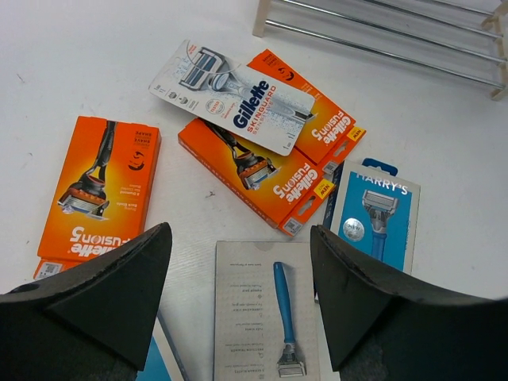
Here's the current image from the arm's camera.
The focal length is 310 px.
### Which direction, right or left, would you tug the orange box at (99, 205) to get it nearer the middle of the image?
right

### Because of the orange box at (99, 205), which side of the frame is the safe lane, right or left?
right

